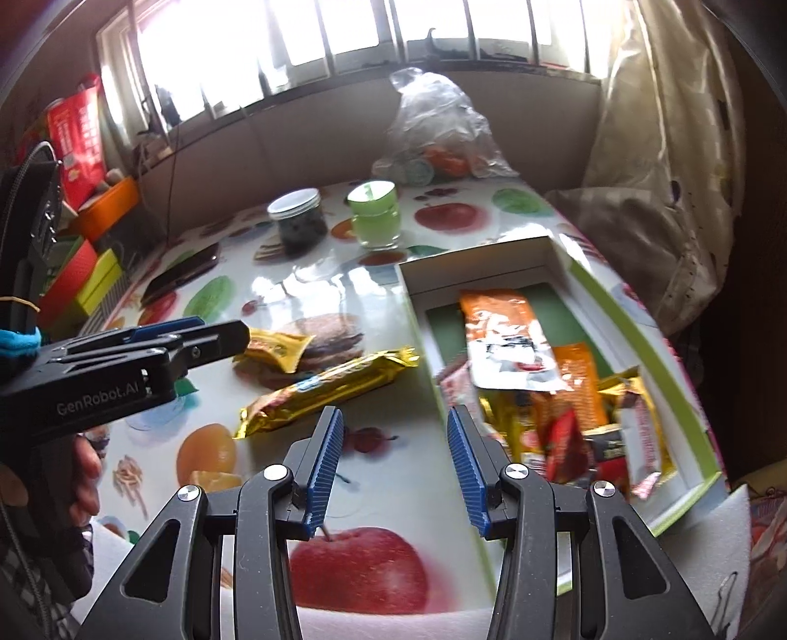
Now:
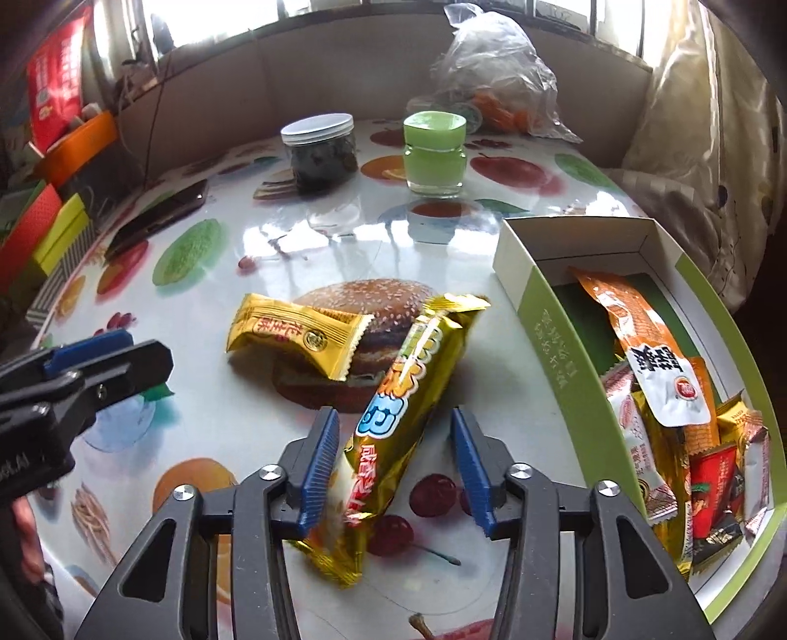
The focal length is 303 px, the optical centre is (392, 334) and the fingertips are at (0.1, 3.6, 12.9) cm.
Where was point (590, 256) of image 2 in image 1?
[491, 277]
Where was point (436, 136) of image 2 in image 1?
[369, 205]
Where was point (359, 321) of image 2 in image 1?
[307, 339]
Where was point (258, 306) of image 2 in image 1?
[251, 333]
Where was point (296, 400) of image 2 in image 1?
[272, 388]
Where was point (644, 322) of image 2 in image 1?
[509, 320]
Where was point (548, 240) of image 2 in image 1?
[442, 271]
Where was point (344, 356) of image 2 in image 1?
[295, 359]
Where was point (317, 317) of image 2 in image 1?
[282, 338]
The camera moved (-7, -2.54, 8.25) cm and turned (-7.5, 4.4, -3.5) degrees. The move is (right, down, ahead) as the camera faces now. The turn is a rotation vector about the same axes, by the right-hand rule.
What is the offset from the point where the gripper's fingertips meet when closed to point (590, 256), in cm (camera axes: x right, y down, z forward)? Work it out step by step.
Match in image 1: (491, 277)
Lens distortion: too large to triangulate
Depth by eye ~ 17.4 cm
Right of the camera ~ 13.9 cm
Down from the camera ~ -5.5 cm
From the fingertips = (right, down, depth) - fingertips = (13.9, -5.5, 17.4) - (0.1, 3.6, 12.9) = (13.8, -9.1, 4.5) cm
Would closing now pinch that exact spot? no
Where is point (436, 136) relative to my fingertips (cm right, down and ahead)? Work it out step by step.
Match in image 1: (369, 205)
Lens distortion: too large to triangulate
Depth by eye ~ 19.3 cm
Right of the camera ~ 3.4 cm
Down from the camera ~ -15.1 cm
From the fingertips = (right, down, depth) - fingertips = (3.4, -15.1, 19.3) - (0.1, 3.6, 12.9) = (3.3, -18.7, 6.4) cm
Would closing now pinch that exact spot? no
